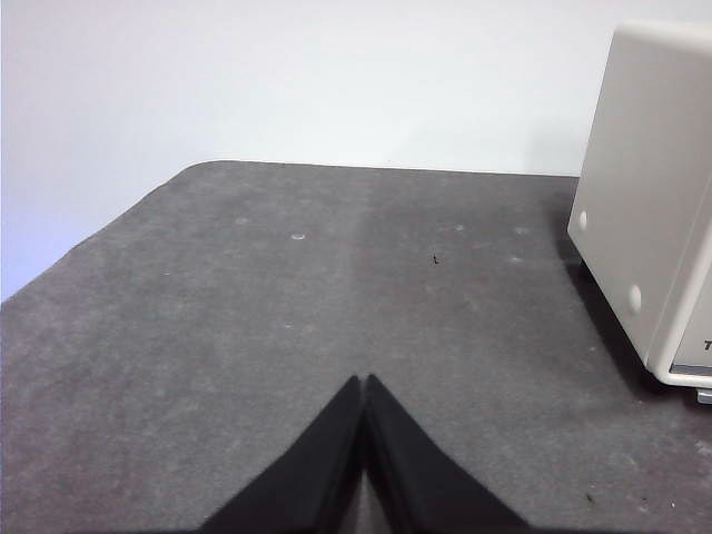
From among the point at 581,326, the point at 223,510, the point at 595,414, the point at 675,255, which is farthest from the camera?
the point at 581,326

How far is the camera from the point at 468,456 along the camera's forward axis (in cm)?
28.1

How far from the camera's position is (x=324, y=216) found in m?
0.580

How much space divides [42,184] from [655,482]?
860 mm

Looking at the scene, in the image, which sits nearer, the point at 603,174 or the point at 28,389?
the point at 28,389

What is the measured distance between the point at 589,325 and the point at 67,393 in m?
0.371

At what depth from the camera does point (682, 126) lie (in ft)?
0.914

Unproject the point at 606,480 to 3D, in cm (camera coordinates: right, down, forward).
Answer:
(12.9, 11.3, 27.0)

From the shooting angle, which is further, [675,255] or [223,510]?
[675,255]

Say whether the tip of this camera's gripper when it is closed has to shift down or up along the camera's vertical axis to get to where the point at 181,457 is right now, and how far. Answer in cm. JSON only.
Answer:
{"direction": "down", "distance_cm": 7.4}

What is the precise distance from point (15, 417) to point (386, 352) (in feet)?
0.765

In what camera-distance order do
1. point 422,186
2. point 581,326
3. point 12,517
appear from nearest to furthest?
point 12,517, point 581,326, point 422,186

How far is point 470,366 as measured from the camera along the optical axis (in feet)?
1.146

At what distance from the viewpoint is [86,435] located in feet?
0.948

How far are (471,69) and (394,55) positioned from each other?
0.103m

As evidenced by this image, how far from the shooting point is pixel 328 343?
37.0 centimetres

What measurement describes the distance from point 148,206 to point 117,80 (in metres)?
0.231

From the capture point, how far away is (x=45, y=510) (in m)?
0.247

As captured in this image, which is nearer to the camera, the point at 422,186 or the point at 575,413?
the point at 575,413

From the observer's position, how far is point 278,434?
29.3cm

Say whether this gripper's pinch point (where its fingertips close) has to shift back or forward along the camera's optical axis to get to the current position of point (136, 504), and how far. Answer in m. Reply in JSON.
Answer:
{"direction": "forward", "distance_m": 0.128}

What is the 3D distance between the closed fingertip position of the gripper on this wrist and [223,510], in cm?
5.5

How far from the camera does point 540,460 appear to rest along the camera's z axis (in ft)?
0.921

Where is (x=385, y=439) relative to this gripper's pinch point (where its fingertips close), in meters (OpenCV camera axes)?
(0.003, 0.000, -0.035)

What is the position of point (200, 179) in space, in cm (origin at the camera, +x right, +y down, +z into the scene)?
(-22.2, -11.9, 68.6)

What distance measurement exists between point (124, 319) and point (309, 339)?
0.146 metres

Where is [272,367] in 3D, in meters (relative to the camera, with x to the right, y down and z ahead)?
(-0.063, 0.068, 0.344)
